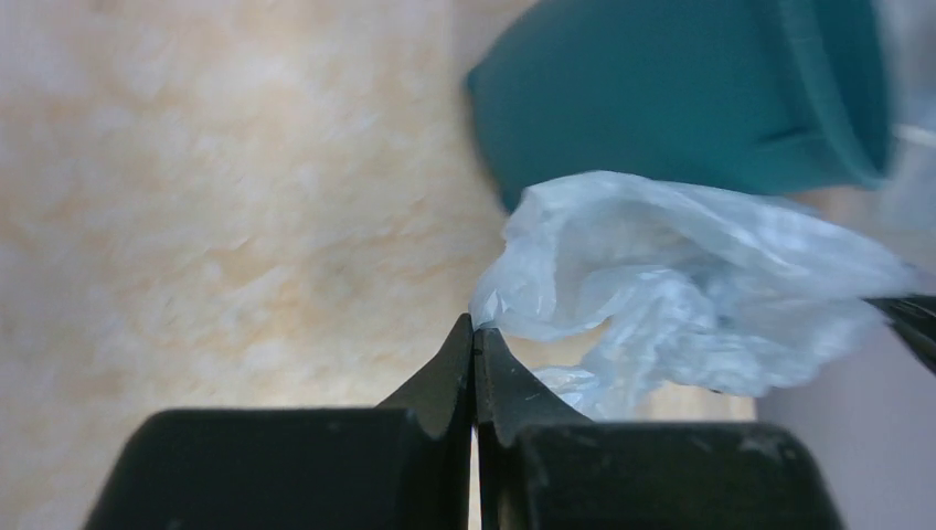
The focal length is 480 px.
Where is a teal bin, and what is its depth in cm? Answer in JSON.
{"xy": [713, 93], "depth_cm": 26.6}
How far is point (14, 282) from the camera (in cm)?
24.2
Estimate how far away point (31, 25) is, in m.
0.26
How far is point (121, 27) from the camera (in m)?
0.28
